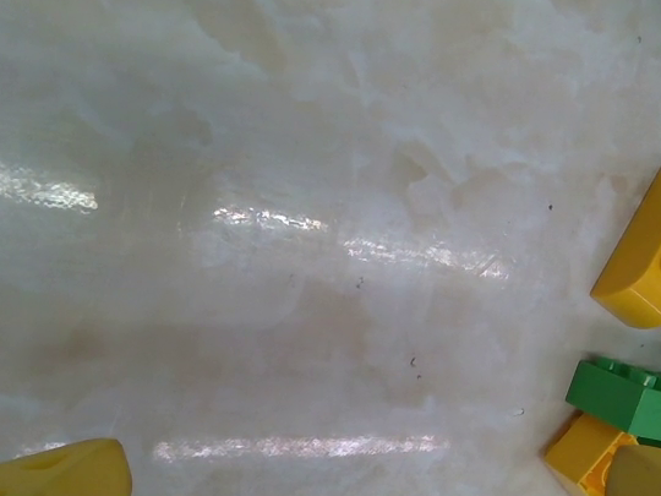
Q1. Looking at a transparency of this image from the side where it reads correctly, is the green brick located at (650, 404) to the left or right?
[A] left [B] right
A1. B

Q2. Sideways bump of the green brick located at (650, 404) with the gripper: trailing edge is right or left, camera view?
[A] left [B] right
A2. A

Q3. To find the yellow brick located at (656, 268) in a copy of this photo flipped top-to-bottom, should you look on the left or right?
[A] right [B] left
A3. A

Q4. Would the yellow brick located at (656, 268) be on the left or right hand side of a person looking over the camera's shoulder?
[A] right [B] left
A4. A

